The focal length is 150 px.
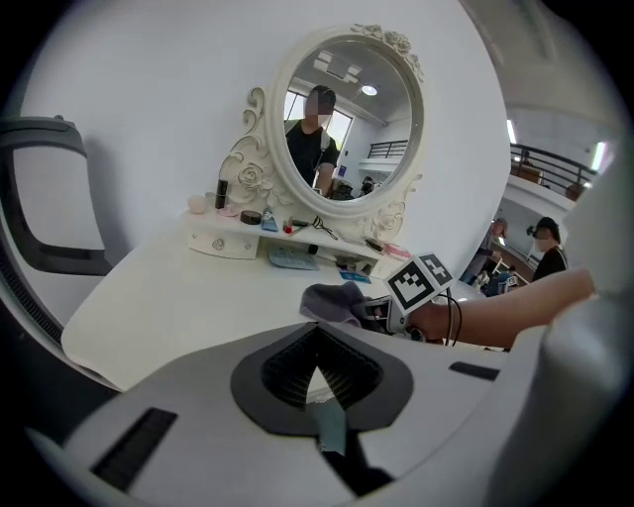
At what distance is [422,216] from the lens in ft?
2.03

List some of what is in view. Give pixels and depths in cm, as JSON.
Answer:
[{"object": "cloth", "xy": [332, 301], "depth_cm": 30.2}]

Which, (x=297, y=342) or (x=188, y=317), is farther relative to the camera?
(x=188, y=317)

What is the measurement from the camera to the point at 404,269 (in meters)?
0.20

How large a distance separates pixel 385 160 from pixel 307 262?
698.4 centimetres

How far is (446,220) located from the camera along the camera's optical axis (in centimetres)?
68.3

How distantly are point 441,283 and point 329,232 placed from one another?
329 millimetres

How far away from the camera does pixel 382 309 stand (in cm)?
23.6

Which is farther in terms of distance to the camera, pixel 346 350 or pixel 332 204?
pixel 332 204

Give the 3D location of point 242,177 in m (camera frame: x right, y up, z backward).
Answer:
(-0.185, 0.188, -0.333)

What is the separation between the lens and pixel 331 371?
85 mm

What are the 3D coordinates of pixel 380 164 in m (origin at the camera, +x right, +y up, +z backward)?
(2.796, 3.734, -5.574)

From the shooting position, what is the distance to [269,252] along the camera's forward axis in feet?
1.34

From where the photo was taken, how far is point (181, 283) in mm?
222

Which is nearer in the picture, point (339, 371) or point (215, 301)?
point (339, 371)

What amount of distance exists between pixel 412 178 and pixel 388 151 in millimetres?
6999

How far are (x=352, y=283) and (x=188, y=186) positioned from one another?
0.53 metres

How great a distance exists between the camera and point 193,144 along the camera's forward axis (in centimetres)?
28.8
